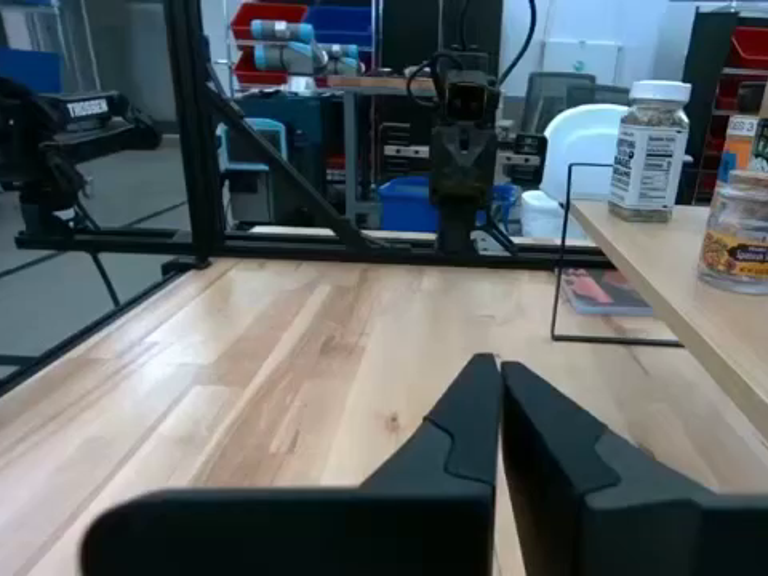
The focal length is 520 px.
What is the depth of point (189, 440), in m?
0.369
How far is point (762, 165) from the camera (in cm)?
30.5
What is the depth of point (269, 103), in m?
2.403
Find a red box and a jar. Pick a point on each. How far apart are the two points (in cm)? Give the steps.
Red box: pixel (762, 53), depth ≈ 428.5 cm
Jar: pixel (744, 247), depth ≈ 26.6 cm
Gap across the image ≈ 314.2 cm
Depth gap = 428.5 − 26.6 = 401.9 cm
Distance = √(gap across the image² + depth gap²) = √(314.2² + 401.9²) = 510.1 cm
